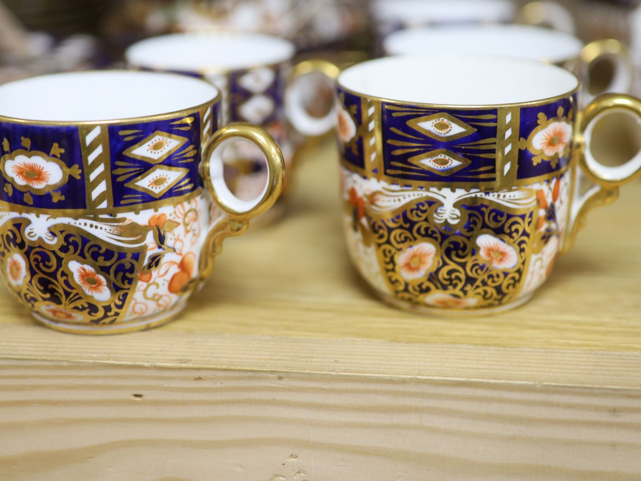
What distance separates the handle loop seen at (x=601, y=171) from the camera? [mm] about 334 mm
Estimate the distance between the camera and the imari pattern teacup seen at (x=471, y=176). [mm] about 314 mm
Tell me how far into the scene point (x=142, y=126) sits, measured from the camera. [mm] about 306 mm
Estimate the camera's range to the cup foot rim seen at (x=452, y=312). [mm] about 334 mm
